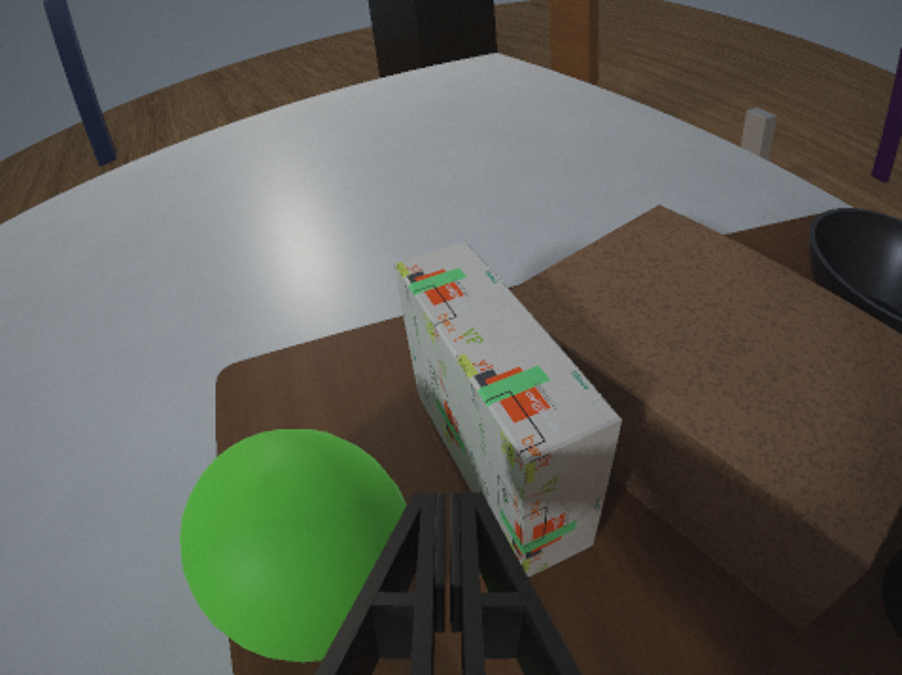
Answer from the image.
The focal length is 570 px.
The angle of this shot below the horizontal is 42 deg.
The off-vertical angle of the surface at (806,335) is 90 deg.
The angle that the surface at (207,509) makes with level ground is 27 deg.
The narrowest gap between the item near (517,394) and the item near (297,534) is 26 mm.
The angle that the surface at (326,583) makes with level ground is 51 deg.
